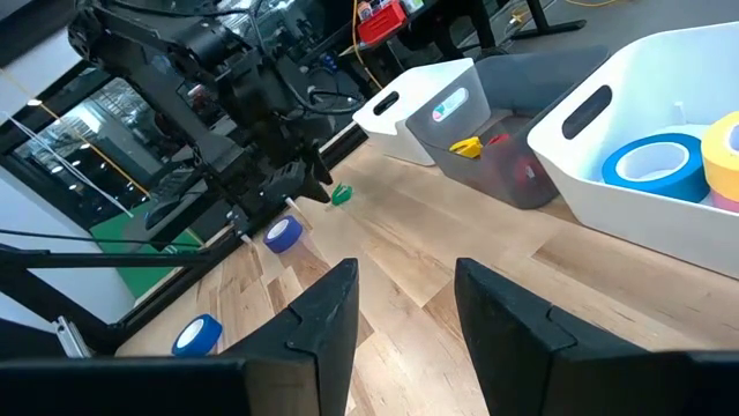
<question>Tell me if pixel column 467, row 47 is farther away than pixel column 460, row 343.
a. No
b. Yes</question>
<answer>b</answer>
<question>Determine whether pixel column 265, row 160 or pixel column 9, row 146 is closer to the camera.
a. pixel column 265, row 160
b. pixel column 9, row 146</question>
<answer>a</answer>
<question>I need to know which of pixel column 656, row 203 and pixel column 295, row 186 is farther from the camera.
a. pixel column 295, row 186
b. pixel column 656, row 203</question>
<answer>a</answer>
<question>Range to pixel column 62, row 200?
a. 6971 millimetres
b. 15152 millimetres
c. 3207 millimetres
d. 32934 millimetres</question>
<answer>c</answer>
